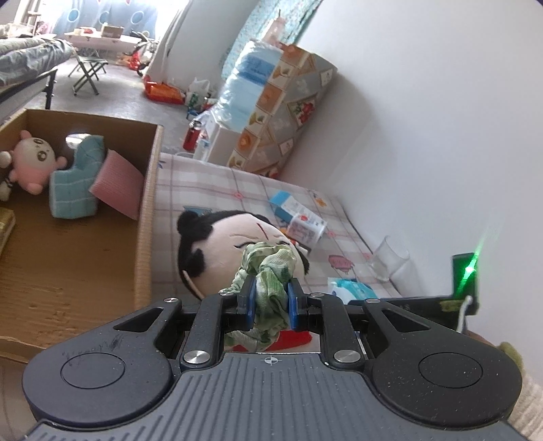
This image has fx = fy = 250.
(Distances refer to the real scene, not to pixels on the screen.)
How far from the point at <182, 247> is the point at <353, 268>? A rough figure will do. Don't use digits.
fifteen inches
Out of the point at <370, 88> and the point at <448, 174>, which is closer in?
the point at <448, 174>
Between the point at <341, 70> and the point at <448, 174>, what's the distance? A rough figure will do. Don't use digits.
twenty-three inches
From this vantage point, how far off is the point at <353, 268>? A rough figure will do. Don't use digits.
twenty inches
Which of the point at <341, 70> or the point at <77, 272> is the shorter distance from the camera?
the point at <77, 272>
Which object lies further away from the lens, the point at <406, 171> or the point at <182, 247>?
the point at <406, 171>
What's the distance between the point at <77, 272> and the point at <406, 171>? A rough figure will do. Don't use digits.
twenty-seven inches
